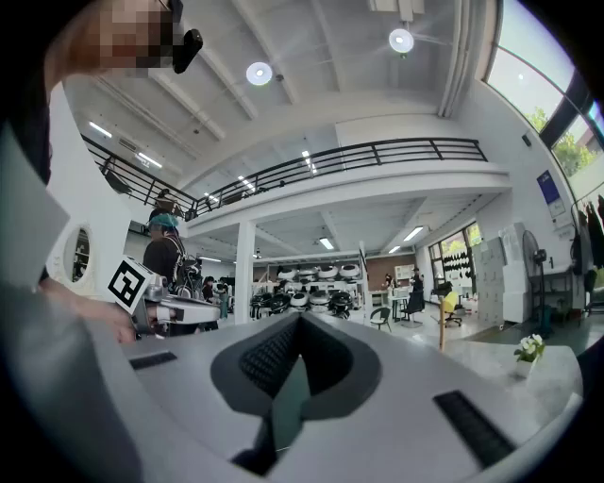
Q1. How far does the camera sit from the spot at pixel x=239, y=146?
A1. 372 cm

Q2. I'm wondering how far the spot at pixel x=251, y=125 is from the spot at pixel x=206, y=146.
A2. 208 cm

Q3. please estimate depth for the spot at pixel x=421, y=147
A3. 202 cm

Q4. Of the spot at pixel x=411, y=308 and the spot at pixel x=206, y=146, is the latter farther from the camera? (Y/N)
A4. Y

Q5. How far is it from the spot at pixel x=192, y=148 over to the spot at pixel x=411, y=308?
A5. 899 cm

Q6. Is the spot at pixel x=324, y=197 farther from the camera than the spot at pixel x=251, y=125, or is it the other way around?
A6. the spot at pixel x=251, y=125

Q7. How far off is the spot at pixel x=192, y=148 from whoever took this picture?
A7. 398 cm

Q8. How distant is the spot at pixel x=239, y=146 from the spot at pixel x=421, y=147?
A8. 482 cm

